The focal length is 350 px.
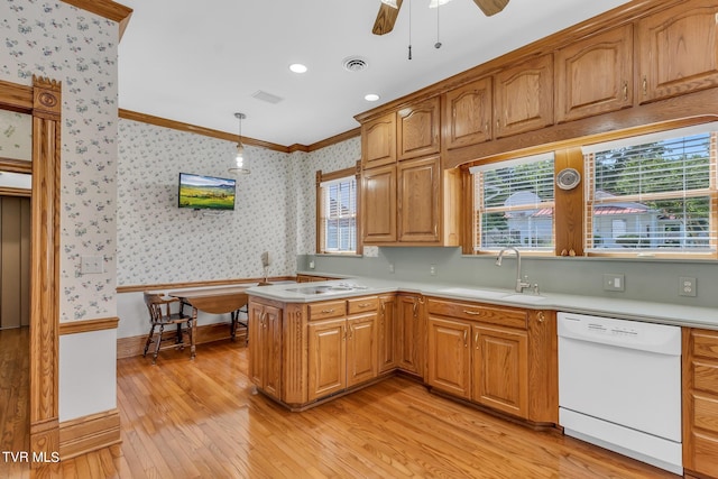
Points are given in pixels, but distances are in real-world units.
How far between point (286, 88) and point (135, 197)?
2344 mm

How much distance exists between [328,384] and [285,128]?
11.1 feet

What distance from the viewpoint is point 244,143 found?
520 centimetres

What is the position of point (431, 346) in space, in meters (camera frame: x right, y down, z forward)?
(0.63, 0.93, 3.06)

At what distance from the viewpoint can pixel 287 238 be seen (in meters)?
5.71

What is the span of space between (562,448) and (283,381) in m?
1.96

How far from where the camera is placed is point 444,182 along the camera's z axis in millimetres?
3357

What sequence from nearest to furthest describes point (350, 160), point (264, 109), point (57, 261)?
1. point (57, 261)
2. point (264, 109)
3. point (350, 160)

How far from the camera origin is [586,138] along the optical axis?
2.57 metres

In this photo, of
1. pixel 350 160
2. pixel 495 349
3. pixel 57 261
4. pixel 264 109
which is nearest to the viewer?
pixel 57 261

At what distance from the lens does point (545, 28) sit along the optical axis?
2527 mm

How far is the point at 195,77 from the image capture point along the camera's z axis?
3.31m

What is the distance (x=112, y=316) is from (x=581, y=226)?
11.6 feet

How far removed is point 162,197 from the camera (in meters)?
4.44

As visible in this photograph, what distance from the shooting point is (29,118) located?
85.2 inches

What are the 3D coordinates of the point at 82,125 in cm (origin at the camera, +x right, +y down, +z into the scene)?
(-180, -75, 229)

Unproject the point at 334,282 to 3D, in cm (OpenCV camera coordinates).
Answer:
(-26, 45, 374)

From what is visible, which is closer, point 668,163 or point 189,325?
point 668,163

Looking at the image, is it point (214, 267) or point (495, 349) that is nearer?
point (495, 349)

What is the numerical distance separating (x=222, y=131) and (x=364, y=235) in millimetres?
2578

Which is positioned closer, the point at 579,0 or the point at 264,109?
the point at 579,0

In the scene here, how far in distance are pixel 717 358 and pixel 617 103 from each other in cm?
160

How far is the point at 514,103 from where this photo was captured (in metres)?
2.84
